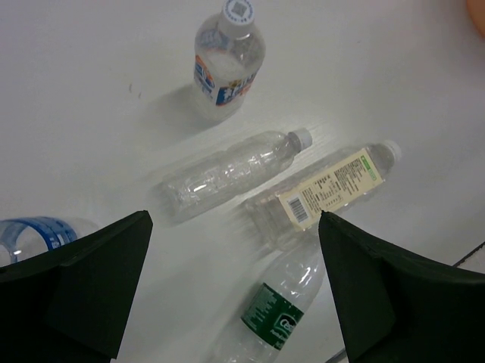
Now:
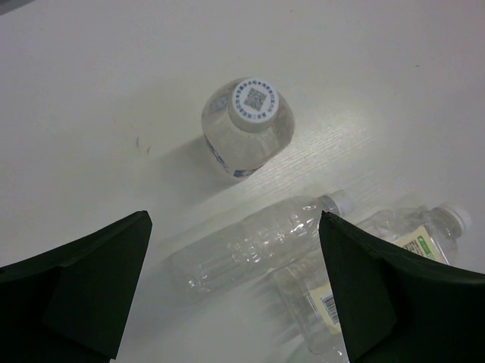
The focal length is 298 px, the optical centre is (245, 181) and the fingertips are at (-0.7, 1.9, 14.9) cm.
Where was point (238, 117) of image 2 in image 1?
[227, 21]
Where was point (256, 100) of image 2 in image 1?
[240, 9]
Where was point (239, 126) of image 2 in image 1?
[226, 34]
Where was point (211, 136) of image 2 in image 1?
[202, 54]
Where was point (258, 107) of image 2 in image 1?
[241, 14]
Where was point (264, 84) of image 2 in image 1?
[245, 0]
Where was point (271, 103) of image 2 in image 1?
[250, 13]
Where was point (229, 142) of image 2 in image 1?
[216, 57]
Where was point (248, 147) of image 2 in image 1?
[232, 60]
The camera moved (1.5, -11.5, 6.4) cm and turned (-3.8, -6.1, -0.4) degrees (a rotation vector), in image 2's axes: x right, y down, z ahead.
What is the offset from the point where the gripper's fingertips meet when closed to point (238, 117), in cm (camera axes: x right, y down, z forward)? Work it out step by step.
Same point in image 1: (227, 21)
Lens distortion: small
Corrected for the turn = (227, 21) rotated by (3.8, 6.1, 0.4) degrees = (260, -5)
Disparity in y = -5 - 117 = -122 px
Pixels from centre = -5 - 181 = -186 px
Depth = (focal length * move down - pixels from centre * move ahead) / disparity = (298 * (-11.5) - (-186) * 6.4) / (-122) = (-3427 - (-1190.4)) / (-122) = -2236.6 / (-122) = 18.3 cm
Right of the camera = (x - centre x) * depth / focal length = (238 - 245) * 18.3 / 298 = -0.4 cm
Down from the camera = (y - centre y) * depth / focal length = (117 - 181) * 18.3 / 298 = -3.9 cm
From the fingertips = (right, down, depth) - fingertips = (-0.4, -3.9, 18.3) - (-0.7, 1.9, 14.9) = (0.3, -5.8, 3.4) cm
Would closing now pinch that exact spot? no
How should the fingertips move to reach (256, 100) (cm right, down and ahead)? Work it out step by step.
Same point in image 1: (240, 9)
Lens distortion: small
Corrected for the turn = (240, 9) rotated by (3.8, 6.1, 0.4) degrees = (274, -19)
Disparity in y = -19 - 100 = -119 px
Pixels from centre = -19 - 181 = -200 px
Depth = (focal length * move down - pixels from centre * move ahead) / disparity = (298 * (-11.5) - (-200) * 6.4) / (-119) = (-3427 - (-1280)) / (-119) = -2147 / (-119) = 18.0 cm
Right of the camera = (x - centre x) * depth / focal length = (256 - 245) * 18.0 / 298 = 0.7 cm
Down from the camera = (y - centre y) * depth / focal length = (100 - 181) * 18.0 / 298 = -4.9 cm
From the fingertips = (right, down, depth) - fingertips = (0.7, -4.9, 18.0) - (-0.7, 1.9, 14.9) = (1.4, -6.8, 3.1) cm
Would closing now pinch that exact spot? no
